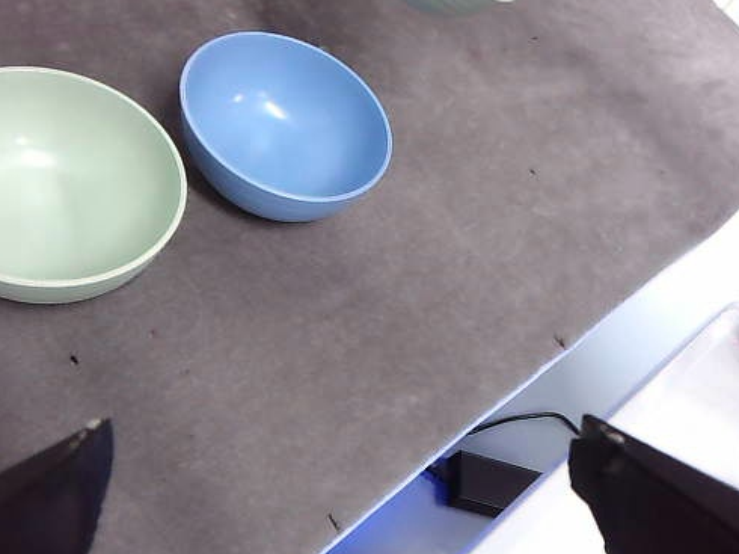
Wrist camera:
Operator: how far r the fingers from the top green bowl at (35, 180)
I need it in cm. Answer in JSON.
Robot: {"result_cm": 32.7}
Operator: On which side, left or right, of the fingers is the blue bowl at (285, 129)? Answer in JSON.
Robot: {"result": "left"}
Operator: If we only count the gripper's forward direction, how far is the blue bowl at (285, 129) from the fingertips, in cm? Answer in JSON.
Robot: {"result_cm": 38.0}
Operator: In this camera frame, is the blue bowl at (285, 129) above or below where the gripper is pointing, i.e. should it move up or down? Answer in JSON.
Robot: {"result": "up"}
